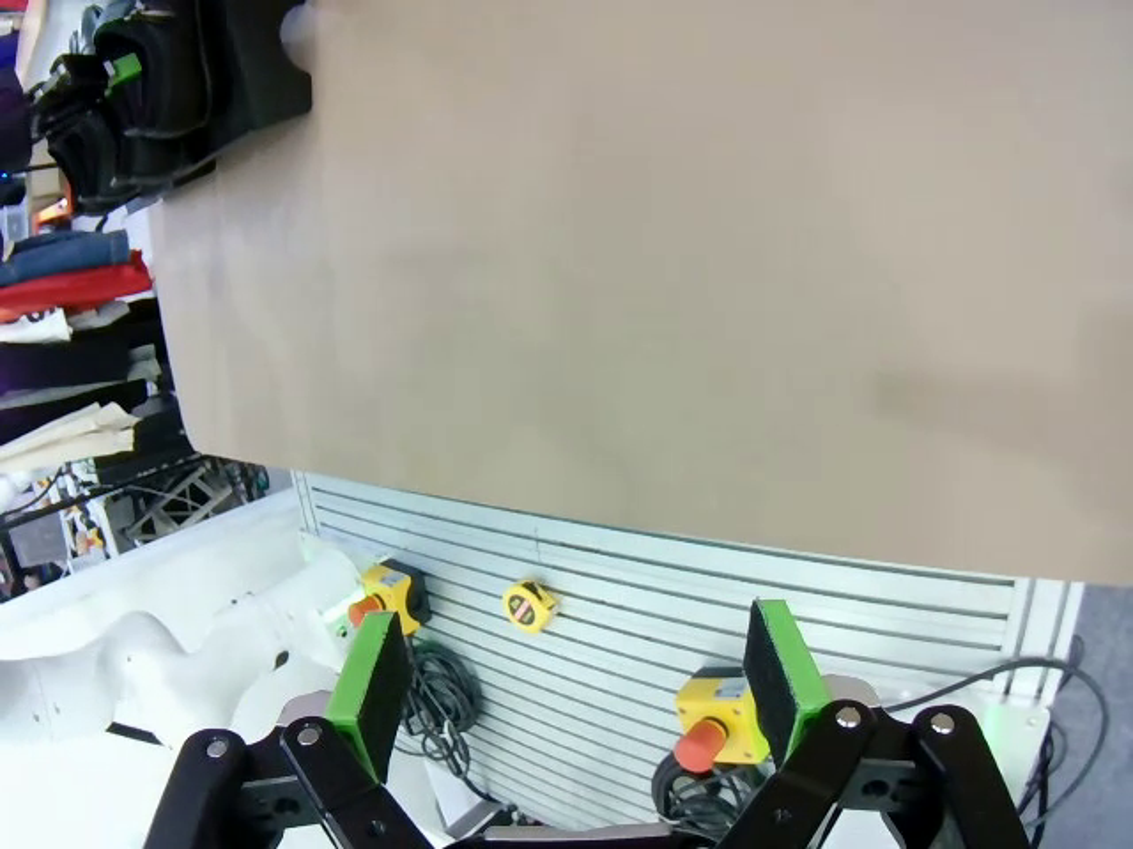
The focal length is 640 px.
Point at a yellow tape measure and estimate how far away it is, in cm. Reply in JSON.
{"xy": [528, 605], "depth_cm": 70.6}
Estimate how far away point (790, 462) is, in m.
0.35
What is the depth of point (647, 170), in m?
0.35
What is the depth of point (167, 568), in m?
1.66
